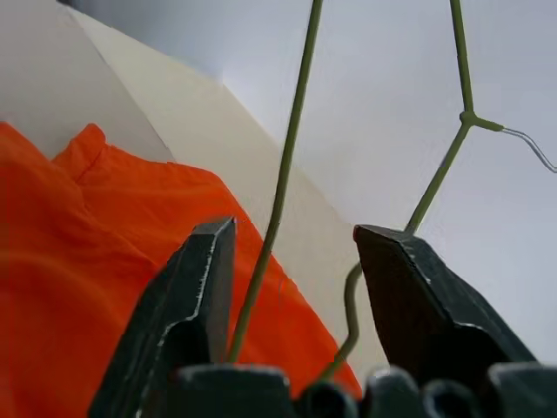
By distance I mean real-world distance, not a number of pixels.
### Determine the distance from pixel (244, 181) to pixel (101, 362).
35.2 cm

### Pixel (101, 362) or pixel (121, 161), farther from camera?
pixel (121, 161)

### How much farther off is pixel (244, 181) than pixel (50, 185)?
26.9 cm

### How far do you reckon pixel (50, 185) is from pixel (79, 143)?
8.6 cm

